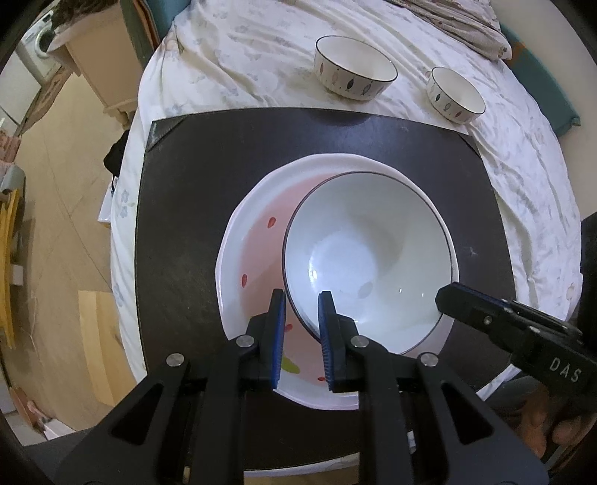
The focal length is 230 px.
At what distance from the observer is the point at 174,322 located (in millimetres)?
165

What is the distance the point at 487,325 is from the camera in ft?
0.285

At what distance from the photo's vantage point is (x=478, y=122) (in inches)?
11.30

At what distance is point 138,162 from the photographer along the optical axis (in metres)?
0.193

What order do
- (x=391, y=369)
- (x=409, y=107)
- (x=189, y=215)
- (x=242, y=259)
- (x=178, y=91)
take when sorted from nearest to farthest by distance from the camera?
1. (x=391, y=369)
2. (x=242, y=259)
3. (x=189, y=215)
4. (x=178, y=91)
5. (x=409, y=107)

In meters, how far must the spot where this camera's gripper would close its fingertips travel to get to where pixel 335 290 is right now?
0.033

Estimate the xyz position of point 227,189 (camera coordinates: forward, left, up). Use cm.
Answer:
(19.9, 6.7, 4.6)

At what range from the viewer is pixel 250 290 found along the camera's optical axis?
0.478 ft

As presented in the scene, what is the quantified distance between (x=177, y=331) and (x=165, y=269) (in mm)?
55

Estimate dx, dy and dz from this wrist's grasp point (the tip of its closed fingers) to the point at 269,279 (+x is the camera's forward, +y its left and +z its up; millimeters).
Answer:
(27, 21, 7)

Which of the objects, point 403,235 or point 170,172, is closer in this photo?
point 403,235

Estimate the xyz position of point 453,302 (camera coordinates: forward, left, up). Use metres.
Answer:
(0.111, -0.091, -0.037)

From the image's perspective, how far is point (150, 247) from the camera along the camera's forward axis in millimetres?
176

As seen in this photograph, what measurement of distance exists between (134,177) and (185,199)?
0.076 meters

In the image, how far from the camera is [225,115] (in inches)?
8.52

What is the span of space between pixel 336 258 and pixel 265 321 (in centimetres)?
7.9

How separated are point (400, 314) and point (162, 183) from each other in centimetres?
23.3

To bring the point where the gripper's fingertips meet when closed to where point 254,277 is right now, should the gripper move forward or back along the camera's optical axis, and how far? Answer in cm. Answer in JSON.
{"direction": "forward", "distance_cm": 2.0}

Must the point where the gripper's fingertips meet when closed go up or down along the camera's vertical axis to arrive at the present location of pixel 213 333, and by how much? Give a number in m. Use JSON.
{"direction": "down", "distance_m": 0.043}

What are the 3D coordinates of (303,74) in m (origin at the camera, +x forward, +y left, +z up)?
(0.252, -0.004, 0.223)

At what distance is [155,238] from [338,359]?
185 millimetres

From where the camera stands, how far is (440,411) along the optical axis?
40 millimetres

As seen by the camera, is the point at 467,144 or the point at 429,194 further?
the point at 467,144

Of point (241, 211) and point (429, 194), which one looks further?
point (429, 194)

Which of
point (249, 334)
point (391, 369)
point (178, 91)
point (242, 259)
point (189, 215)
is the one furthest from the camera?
point (178, 91)

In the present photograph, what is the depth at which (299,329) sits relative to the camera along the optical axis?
15.8 cm

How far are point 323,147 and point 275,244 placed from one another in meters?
0.123
